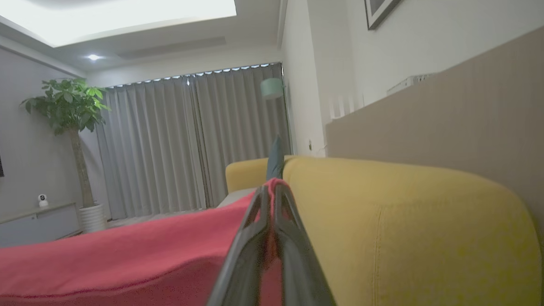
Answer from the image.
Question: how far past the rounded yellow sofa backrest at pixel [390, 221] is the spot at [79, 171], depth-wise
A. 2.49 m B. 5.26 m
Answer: A

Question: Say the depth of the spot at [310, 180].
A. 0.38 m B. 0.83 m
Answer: B

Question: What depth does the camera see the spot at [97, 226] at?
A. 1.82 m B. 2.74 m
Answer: B

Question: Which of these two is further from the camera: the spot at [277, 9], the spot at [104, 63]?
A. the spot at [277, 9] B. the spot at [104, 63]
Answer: B

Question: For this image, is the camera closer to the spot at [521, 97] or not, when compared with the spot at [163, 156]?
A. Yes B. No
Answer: A

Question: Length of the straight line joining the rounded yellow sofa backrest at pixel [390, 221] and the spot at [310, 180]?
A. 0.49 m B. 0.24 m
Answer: A

